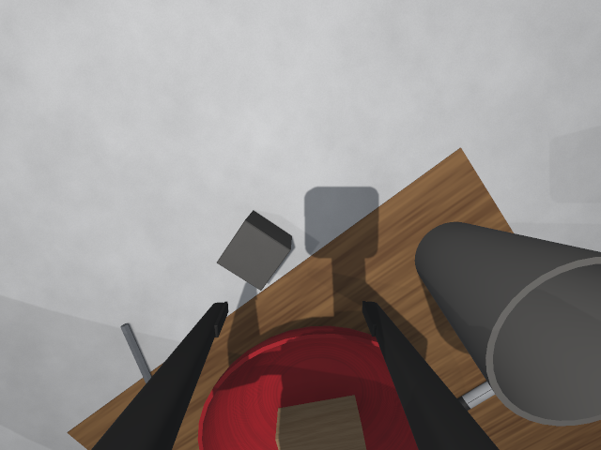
I need to know which of the hex key at (x=136, y=352) and the cube at (x=256, y=250) is farther from the camera. Answer in a sentence. In this photo, of the hex key at (x=136, y=352) and the cube at (x=256, y=250), the more distant one is the hex key.
Guess how far the bowl at (x=303, y=382) is from the lens. (in m) A rough figure will do. Answer in a sentence. In this image, the depth of the bowl at (x=303, y=382) is roughly 0.25 m.
If I'm looking through this camera, how far away is the block at (x=320, y=426)? (in m) A rough figure will do. Answer in a sentence. In camera coordinates, the block at (x=320, y=426) has a depth of 0.23 m.
Is distance camera to the spot at (x=531, y=84) smaller than 0.1 m? (Y/N) N.
How much distance separates the camera from the cup at (x=536, y=331)? (in m) A rough figure will do. Answer in a sentence. From the lens, the cup at (x=536, y=331) is about 0.17 m away.
